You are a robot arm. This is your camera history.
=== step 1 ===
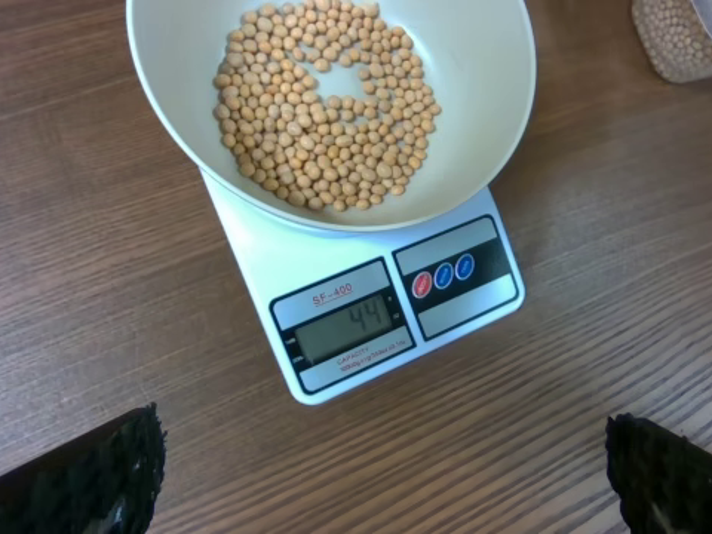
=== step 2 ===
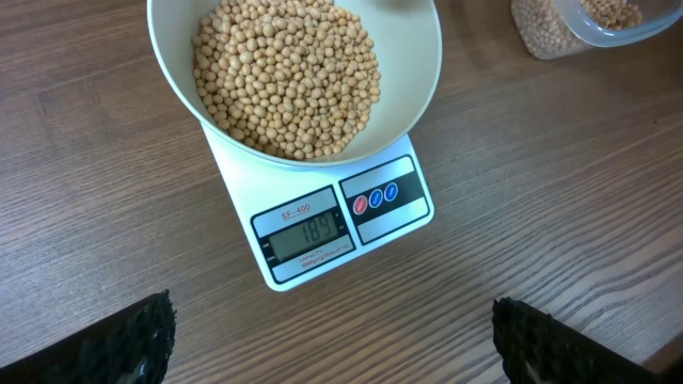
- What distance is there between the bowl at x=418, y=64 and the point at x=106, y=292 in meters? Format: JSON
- {"estimate_m": 0.268}
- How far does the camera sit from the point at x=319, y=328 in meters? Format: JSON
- {"estimate_m": 0.276}
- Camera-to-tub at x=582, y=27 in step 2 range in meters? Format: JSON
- {"estimate_m": 0.295}
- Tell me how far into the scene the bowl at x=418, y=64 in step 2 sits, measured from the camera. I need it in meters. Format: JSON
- {"estimate_m": 0.230}
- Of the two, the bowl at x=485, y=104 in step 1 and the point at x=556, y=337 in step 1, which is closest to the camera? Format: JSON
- {"estimate": "bowl at x=485, y=104 in step 1"}
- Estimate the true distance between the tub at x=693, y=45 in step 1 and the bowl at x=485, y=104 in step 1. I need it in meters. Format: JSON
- {"estimate_m": 0.188}
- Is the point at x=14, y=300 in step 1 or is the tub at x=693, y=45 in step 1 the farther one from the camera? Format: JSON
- {"estimate": "tub at x=693, y=45 in step 1"}
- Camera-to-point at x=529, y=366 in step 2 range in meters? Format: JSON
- {"estimate_m": 0.083}
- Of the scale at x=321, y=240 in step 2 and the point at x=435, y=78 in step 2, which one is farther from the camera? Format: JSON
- {"estimate": "scale at x=321, y=240 in step 2"}
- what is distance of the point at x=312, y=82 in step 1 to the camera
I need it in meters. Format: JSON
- {"estimate_m": 0.250}
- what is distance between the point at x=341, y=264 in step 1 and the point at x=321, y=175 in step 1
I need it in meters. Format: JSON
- {"estimate_m": 0.051}
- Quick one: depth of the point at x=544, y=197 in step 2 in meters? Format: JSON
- {"estimate_m": 0.347}
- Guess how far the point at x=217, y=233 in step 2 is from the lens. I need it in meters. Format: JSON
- {"estimate_m": 0.265}
